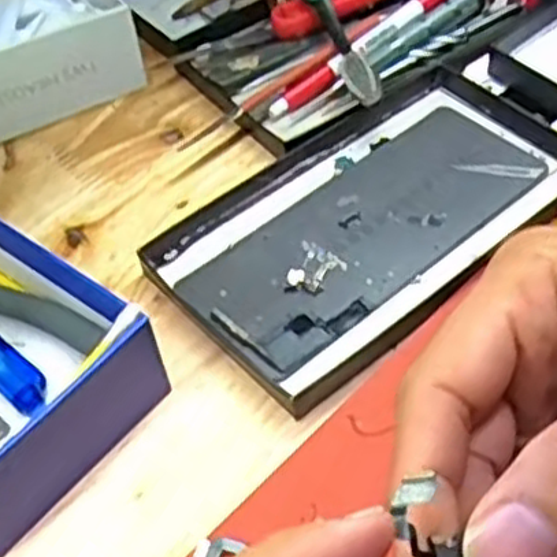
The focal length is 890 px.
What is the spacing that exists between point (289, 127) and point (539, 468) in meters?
0.267

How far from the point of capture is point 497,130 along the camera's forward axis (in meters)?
0.398

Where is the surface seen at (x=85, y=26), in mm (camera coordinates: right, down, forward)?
(-85, -111, 402)

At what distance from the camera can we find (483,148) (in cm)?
39.0

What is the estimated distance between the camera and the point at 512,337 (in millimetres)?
199

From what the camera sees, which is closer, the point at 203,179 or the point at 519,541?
the point at 519,541

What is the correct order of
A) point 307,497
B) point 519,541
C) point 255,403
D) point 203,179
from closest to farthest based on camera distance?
point 519,541 < point 307,497 < point 255,403 < point 203,179

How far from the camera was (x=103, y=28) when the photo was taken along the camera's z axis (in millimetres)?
405

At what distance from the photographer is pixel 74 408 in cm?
29.9

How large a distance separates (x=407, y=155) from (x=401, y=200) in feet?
0.094

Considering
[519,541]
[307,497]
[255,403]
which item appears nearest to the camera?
[519,541]

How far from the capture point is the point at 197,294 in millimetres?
352

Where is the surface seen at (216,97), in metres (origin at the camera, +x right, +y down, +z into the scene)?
(-0.028, -0.084, 0.418)

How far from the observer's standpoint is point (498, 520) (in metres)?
0.171

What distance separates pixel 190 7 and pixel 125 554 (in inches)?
11.62

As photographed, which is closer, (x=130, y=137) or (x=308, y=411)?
(x=308, y=411)

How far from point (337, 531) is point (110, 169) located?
0.918 ft

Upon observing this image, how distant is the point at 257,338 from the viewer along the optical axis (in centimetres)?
33.4

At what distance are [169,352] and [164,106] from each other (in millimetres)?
144

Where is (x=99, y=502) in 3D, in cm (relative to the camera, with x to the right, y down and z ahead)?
(-6.0, 7.6, 30.3)

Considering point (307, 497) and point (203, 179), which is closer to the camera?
point (307, 497)

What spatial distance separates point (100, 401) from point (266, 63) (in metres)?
0.199

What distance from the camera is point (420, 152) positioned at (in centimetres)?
39.1
